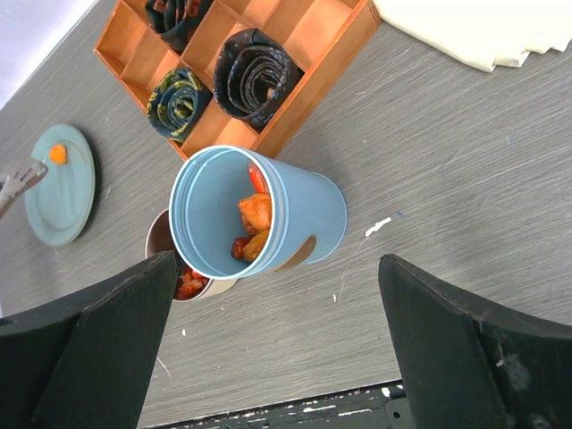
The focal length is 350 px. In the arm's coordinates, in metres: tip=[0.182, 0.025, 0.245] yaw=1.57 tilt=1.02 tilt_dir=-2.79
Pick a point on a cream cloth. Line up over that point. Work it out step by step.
Cream cloth: at (483, 31)
Going straight down, the gripper lands at: (393, 246)
Error right in the image ≈ 0.086 m
Error up in the image ≈ 0.190 m
Image right, in the arm's axes = (cos(yaw), sin(yaw)) = (cos(1.57), sin(1.57)) = (0.001, 1.000)
Image up, in the arm's axes = (-sin(yaw), cos(yaw)) = (-1.000, 0.001)
Move = error right × image right + error up × image up = 0.086 × (0.001, 1.000) + 0.190 × (-1.000, 0.001) = (-0.190, 0.086) m
New position = tip + move = (0.182, 0.025) + (-0.190, 0.086) = (-0.008, 0.111) m
Length of the move = √((-0.190)² + 0.086²) = 0.209 m
Lined up to begin with (within 0.02 m)? 0.209 ≥ 0.02, so no
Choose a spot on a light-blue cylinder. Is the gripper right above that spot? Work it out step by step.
Light-blue cylinder: at (312, 219)
Going straight down, the gripper lands at: (393, 246)
Error right in the image ≈ -0.048 m
Error up in the image ≈ 0.025 m
Image right, in the arm's axes = (cos(yaw), sin(yaw)) = (cos(1.57), sin(1.57)) = (0.001, 1.000)
Image up, in the arm's axes = (-sin(yaw), cos(yaw)) = (-1.000, 0.001)
Move = error right × image right + error up × image up = -0.048 × (0.001, 1.000) + 0.025 × (-1.000, 0.001) = (-0.025, -0.048) m
New position = tip + move = (0.182, 0.025) + (-0.025, -0.048) = (0.157, -0.023) m
Length of the move = √((-0.025)² + (-0.048)²) = 0.054 m
Lined up (within 0.02 m)? 0.054 ≥ 0.02, so no
